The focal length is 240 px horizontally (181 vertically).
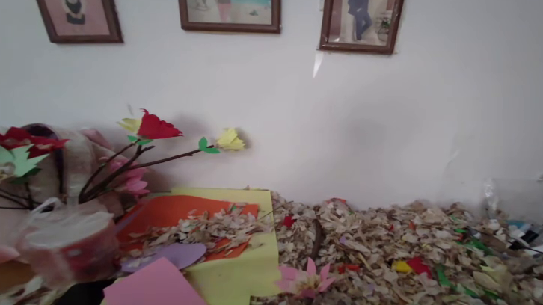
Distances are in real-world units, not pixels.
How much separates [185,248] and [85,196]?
23.0 cm

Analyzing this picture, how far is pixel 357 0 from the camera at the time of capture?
42.9cm

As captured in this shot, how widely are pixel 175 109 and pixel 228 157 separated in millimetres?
194

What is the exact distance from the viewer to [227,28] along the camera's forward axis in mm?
498

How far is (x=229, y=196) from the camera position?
643mm

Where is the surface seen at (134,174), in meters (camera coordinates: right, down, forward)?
(-0.289, 0.062, 0.574)

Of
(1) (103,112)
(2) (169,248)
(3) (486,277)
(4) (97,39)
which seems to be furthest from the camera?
(1) (103,112)

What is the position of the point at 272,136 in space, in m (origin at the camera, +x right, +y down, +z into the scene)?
(0.006, -0.052, 0.583)

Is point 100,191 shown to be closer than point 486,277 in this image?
No

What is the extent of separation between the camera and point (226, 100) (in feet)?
1.888

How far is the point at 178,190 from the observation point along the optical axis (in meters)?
0.672

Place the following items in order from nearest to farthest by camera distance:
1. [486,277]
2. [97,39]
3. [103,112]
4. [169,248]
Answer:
[486,277], [169,248], [97,39], [103,112]

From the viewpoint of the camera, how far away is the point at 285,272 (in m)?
0.402

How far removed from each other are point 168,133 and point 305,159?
306mm

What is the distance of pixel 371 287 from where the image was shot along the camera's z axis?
0.381m

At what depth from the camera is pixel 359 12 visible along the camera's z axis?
435 millimetres

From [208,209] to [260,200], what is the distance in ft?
0.414

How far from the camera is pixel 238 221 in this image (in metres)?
0.571

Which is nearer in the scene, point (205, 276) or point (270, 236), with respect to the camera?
point (205, 276)

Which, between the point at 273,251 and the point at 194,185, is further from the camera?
the point at 194,185

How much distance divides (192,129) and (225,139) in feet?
0.375

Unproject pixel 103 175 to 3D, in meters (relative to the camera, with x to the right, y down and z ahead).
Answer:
(-0.319, 0.058, 0.527)

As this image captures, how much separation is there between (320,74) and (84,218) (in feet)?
1.756
